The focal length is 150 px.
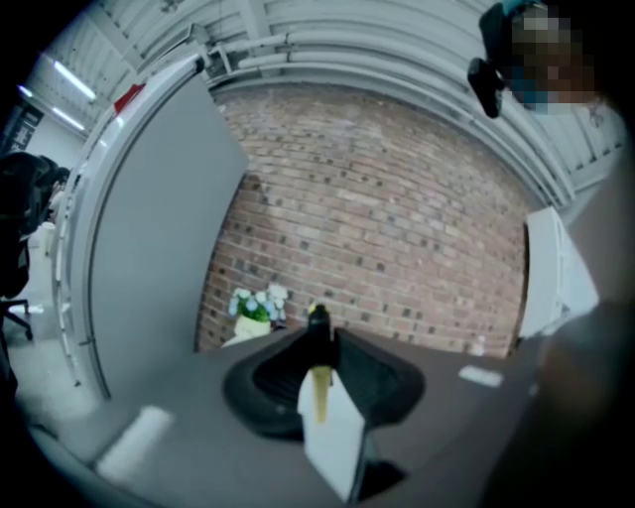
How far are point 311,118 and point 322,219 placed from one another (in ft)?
2.350

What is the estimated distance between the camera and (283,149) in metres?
0.727

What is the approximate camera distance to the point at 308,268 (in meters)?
0.651

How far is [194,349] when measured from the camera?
2.027 ft

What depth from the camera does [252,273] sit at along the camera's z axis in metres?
0.657

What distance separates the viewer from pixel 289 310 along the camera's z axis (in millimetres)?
633

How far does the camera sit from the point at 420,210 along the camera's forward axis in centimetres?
65.8

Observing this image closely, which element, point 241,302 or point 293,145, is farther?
point 293,145

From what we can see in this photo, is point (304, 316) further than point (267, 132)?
No

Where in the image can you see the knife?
[318, 385]

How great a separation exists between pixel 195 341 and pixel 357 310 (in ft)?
2.947

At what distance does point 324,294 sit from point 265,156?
808mm

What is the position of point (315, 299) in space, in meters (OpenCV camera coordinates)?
(-0.017, 0.196, 0.635)

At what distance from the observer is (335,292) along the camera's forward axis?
635 mm

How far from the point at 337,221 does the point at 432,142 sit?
900 millimetres

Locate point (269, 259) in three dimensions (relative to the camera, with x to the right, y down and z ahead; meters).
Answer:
(-0.226, 0.022, 0.661)

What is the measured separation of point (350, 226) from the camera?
0.663 metres

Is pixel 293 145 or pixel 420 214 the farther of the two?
pixel 293 145
